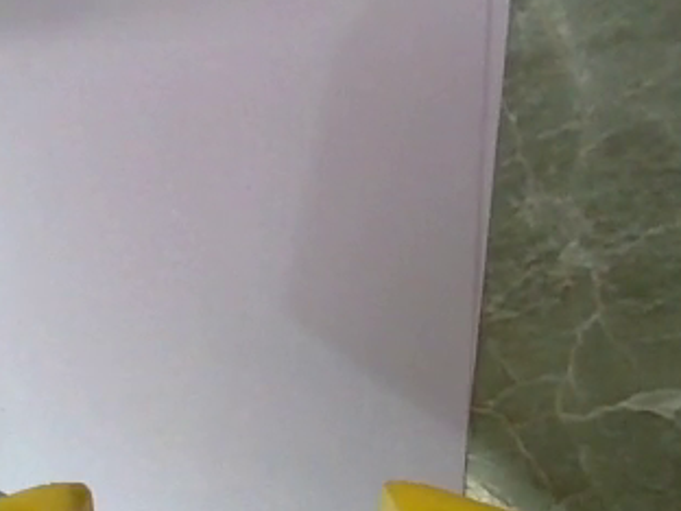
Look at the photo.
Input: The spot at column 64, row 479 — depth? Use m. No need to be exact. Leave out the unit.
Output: 0.15
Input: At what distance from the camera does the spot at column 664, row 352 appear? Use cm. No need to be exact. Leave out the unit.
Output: 10
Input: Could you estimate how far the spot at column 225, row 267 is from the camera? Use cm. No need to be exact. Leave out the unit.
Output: 13
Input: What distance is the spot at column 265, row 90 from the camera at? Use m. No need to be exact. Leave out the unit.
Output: 0.12
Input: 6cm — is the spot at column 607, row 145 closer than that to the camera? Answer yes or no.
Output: no
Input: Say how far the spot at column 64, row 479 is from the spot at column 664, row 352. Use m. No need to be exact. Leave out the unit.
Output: 0.11
